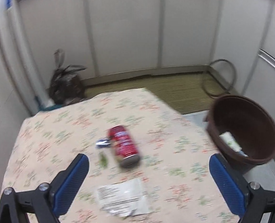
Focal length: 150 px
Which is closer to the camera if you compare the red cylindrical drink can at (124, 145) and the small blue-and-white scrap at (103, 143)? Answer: The red cylindrical drink can.
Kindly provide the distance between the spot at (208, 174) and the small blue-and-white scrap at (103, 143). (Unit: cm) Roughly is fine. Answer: 26 centimeters.
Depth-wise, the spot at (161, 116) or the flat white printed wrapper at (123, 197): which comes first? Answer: The flat white printed wrapper at (123, 197).
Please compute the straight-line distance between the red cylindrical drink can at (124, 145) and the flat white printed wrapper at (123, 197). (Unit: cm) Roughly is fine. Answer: 11 centimeters.
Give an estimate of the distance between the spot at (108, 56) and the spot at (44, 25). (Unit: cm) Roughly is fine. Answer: 44 centimeters.
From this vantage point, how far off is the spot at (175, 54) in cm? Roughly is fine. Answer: 89 centimeters.
